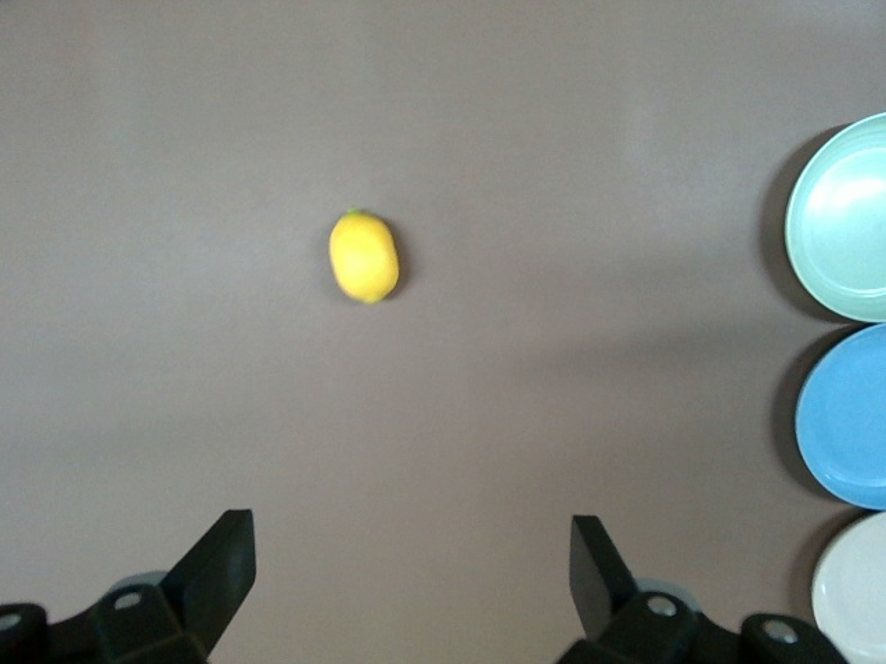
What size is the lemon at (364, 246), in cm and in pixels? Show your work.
True size ≈ 8.5 cm
Opposite edges: (364, 212), (364, 302)
Apparent size = 302 − 212 = 90 px
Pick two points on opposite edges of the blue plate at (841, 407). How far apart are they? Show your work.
True size ≈ 16.4 cm
Opposite edges: (841, 342), (841, 497)
Apparent size = 497 − 342 = 155 px
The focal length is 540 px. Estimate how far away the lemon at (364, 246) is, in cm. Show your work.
Distance from the camera = focal length × true size / apparent size = 540 × 8.5 / 90 = 51.0 cm
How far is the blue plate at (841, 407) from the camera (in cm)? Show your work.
Distance from the camera = focal length × true size / apparent size = 540 × 16.4 / 155 = 57.1 cm
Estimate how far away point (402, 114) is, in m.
0.529
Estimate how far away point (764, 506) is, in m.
0.579
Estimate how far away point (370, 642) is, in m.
0.614
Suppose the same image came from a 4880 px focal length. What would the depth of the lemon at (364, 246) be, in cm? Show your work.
Distance from the camera = focal length × true size / apparent size = 4880 × 8.5 / 90 = 460.9 cm
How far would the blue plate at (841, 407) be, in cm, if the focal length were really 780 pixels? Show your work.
Distance from the camera = focal length × true size / apparent size = 780 × 16.4 / 155 = 82.5 cm
